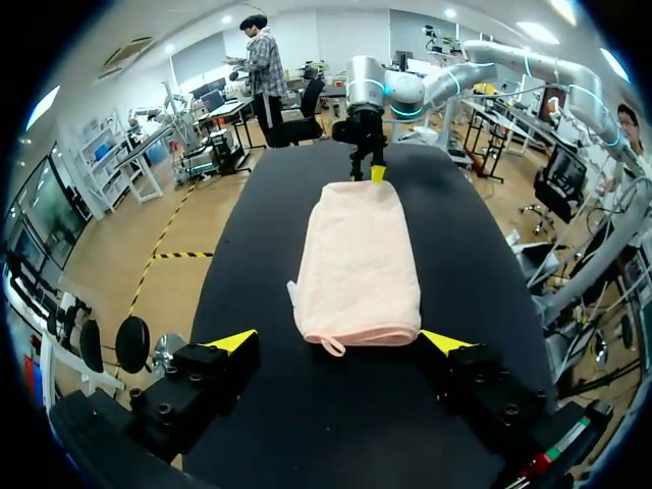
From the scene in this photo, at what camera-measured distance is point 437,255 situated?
387 millimetres

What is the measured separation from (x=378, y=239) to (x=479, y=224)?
11.27 inches

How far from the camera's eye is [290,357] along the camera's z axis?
28.9 centimetres

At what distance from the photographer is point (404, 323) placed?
0.263 m

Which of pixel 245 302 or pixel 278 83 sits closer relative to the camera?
pixel 245 302

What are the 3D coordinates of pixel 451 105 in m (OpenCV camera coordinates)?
(1.241, -1.550, 1.637)

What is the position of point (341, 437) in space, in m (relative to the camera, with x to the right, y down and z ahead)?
(0.010, 0.253, 0.213)

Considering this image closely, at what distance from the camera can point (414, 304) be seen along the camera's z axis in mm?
283

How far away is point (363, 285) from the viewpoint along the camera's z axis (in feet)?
1.025

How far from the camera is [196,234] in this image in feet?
4.798

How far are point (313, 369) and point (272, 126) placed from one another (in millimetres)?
2063

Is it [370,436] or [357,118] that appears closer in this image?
[370,436]

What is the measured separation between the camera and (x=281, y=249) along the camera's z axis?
0.412m

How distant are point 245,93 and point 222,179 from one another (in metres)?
2.192

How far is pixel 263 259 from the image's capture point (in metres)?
0.398

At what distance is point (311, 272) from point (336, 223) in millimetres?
111

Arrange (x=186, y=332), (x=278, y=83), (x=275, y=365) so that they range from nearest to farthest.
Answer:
(x=275, y=365)
(x=186, y=332)
(x=278, y=83)

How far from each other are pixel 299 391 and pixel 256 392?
66 millimetres

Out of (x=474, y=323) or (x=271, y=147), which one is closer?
(x=474, y=323)

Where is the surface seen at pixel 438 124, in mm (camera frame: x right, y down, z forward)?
(1617, -1975, 2640)

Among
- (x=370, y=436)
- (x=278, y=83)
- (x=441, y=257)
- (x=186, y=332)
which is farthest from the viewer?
(x=278, y=83)

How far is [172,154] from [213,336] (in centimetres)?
361.3

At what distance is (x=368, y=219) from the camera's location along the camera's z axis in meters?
0.398
